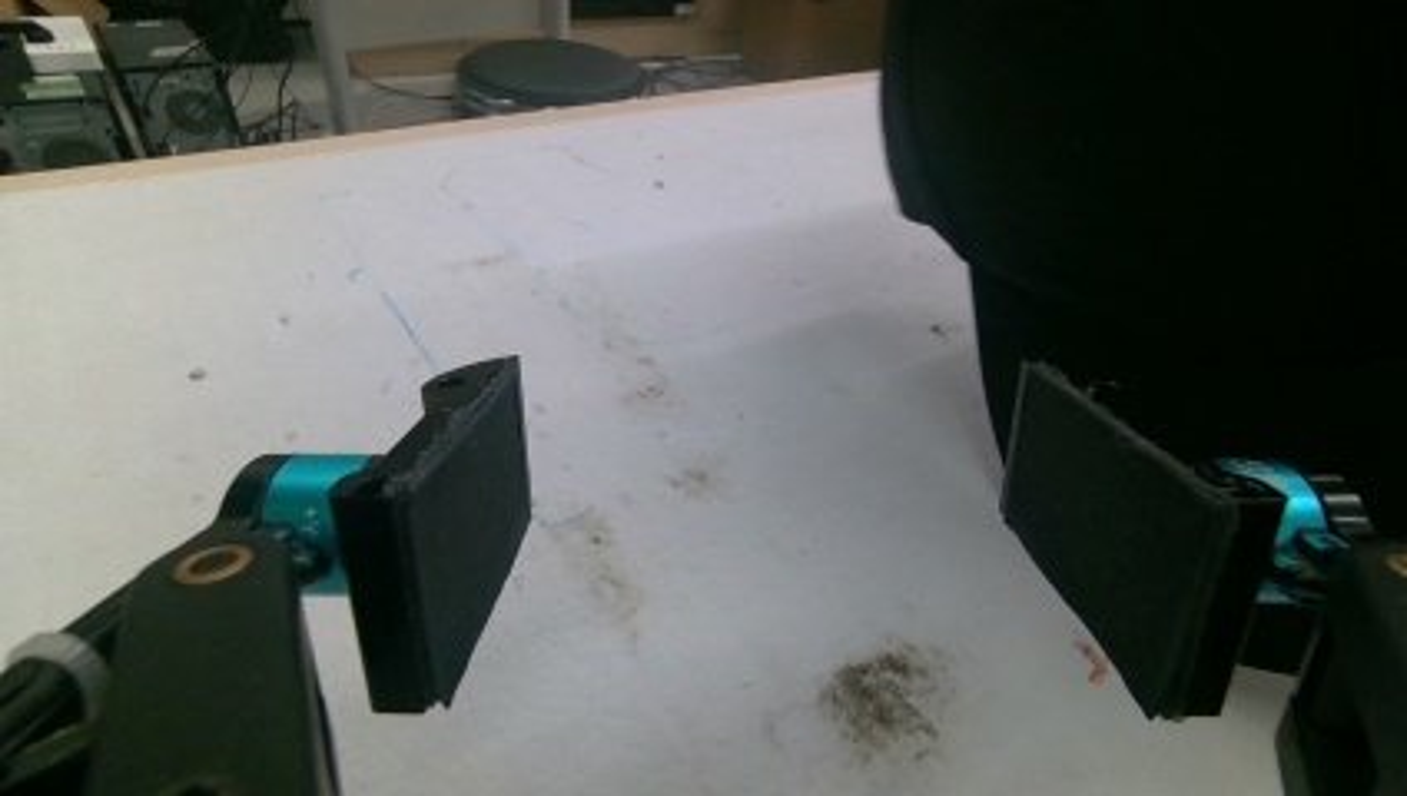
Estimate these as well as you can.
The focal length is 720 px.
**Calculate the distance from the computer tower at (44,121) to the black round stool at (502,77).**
674 millimeters

